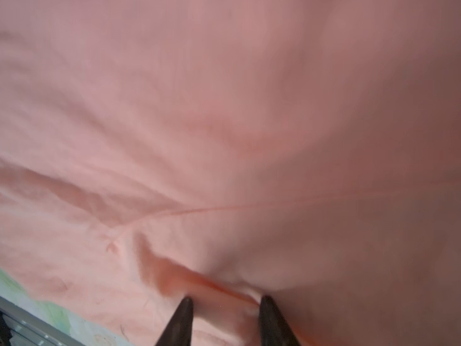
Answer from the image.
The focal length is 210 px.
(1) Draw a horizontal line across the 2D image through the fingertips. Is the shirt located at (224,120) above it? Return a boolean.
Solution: True.
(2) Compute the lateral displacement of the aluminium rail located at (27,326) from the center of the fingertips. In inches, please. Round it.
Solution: Roughly 9 inches left for the aluminium rail located at (27,326).
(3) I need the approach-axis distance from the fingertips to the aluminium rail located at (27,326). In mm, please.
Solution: The aluminium rail located at (27,326) is 99 millimeters ahead.
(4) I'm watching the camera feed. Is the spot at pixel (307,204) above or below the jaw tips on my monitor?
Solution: The spot at pixel (307,204) appears above the jaw tips in the shot.
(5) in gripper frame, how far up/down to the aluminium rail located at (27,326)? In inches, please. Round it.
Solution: In the gripper's own frame, the vertical correction needed to align with the aluminium rail located at (27,326) is 7 inches down.
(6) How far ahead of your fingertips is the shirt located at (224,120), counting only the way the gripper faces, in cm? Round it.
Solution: 1 centimeter or so.
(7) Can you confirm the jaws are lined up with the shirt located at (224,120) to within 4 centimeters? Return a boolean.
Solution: false
